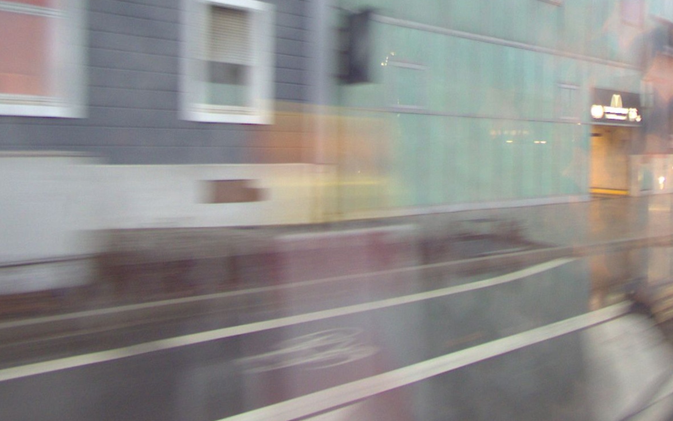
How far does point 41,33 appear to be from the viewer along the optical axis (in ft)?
30.9

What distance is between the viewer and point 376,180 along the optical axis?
43.5ft

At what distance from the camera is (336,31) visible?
12.3 m

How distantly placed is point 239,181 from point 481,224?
5.20 meters

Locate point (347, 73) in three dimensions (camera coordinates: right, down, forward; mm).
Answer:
(232, -2811, 11997)

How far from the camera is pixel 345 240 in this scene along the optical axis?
28.2 feet

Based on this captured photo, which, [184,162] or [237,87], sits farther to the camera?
[237,87]

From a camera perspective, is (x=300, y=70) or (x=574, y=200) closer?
(x=300, y=70)

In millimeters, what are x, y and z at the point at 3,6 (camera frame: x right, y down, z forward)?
(-5107, -3032, 9070)

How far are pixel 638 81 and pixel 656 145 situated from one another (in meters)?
2.50

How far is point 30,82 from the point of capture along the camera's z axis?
9433mm

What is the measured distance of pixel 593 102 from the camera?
17.7 m

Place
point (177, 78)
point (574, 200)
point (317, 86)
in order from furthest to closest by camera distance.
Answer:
point (574, 200) → point (317, 86) → point (177, 78)

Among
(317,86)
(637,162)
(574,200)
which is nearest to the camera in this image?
(317,86)

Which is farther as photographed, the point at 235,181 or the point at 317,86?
the point at 317,86

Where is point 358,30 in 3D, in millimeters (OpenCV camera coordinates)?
(467, -3608, 11622)

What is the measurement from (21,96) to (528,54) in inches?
496

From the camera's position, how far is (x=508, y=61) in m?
15.3

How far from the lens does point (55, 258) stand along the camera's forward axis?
6.36 meters

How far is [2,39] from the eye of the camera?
9116mm

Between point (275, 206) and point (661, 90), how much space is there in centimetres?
1558

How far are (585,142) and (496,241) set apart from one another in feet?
32.2

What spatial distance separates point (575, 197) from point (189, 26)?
12.8m
